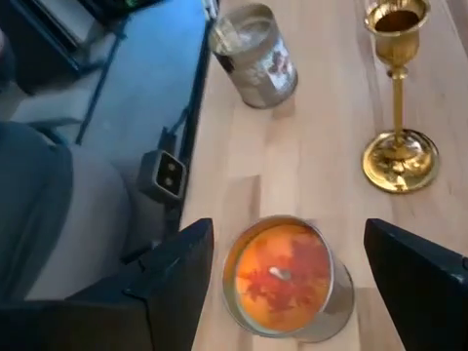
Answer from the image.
Let me know whether the orange-red candle exceeds 50 mm in width. Return a boolean. Answer: true
What is the depth value of the orange-red candle in mm? No need to be exact. Answer: 214 mm
Give an estimate of the distance between the gold holder at (401, 155) and the orange-red candle at (284, 268). Answer in mm. No need to be exact. Answer: 152 mm
depth of the gold holder
Answer in mm. No need to be exact. Answer: 282 mm
